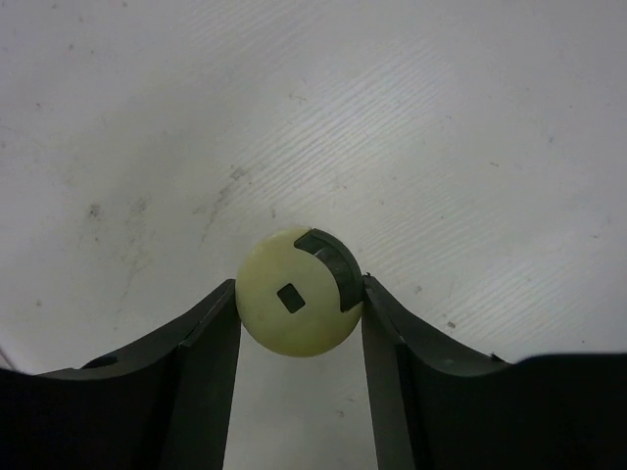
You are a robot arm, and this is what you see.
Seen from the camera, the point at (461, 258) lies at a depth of 24.0 cm.
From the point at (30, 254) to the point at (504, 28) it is 33.7 cm.
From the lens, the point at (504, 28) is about 23.9 cm away.
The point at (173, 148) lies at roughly 24.7 cm from the camera.
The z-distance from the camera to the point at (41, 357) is 25.0 cm.
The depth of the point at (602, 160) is 23.6 cm.
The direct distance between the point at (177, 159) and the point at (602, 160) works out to 26.7 cm.
